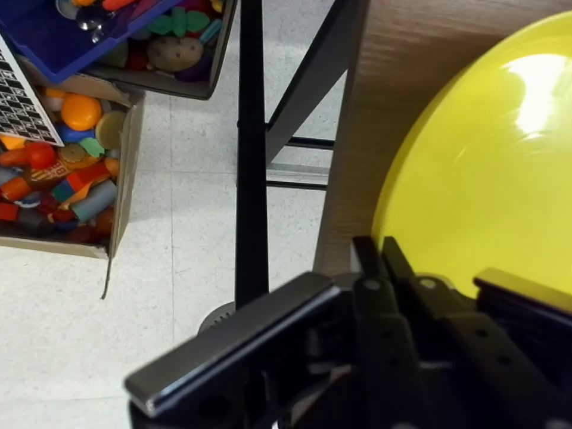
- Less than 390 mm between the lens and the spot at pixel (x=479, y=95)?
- yes
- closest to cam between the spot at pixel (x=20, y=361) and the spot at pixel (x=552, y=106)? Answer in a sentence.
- Weighing the spot at pixel (x=20, y=361) against the spot at pixel (x=552, y=106) for camera distance, the nearer is the spot at pixel (x=552, y=106).
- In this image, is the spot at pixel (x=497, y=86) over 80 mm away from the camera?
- yes
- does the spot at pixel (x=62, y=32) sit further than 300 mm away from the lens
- yes
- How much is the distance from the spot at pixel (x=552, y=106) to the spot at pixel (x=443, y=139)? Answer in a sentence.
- Taking depth into account, the spot at pixel (x=552, y=106) and the spot at pixel (x=443, y=139) are 56 mm apart.
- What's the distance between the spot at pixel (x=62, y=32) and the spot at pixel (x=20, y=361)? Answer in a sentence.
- The actual distance between the spot at pixel (x=62, y=32) and the spot at pixel (x=20, y=361) is close to 781 mm.
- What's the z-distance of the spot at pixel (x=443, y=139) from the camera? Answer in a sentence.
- Relative to the camera, the spot at pixel (x=443, y=139) sits at a depth of 181 mm.
